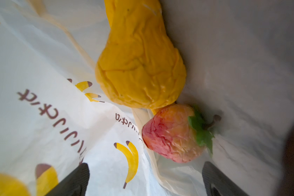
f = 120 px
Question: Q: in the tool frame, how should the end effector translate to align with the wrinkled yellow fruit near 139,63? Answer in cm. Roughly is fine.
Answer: left by 0 / up by 7

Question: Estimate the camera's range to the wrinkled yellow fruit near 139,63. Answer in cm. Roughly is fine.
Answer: 7

